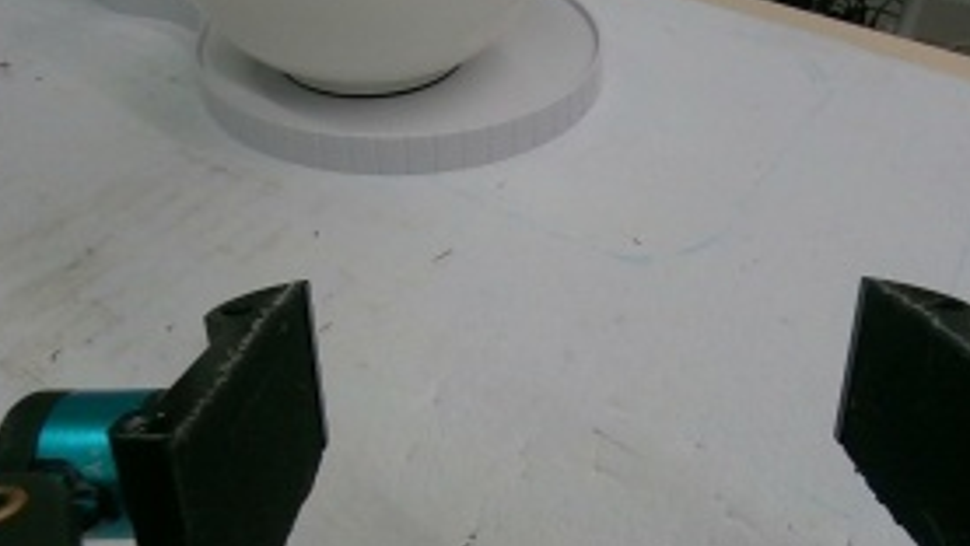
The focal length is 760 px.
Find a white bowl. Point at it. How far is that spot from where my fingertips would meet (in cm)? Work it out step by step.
Where the fingertips would meet: at (580, 414), depth ≈ 11.2 cm
White bowl: at (365, 19), depth ≈ 24.0 cm
Forward = object depth - fingertip depth = 24.0 - 11.2 = 12.8 cm
Right of the fingertips ≈ -5.8 cm
Down from the fingertips ≈ -11.8 cm
Distance = √(forward² + right² + down²) = √(12.8² + (-5.8)² + (-11.8)²) = 18.3 cm
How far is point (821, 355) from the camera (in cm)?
21.4
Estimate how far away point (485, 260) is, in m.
0.238
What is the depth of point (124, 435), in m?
0.075
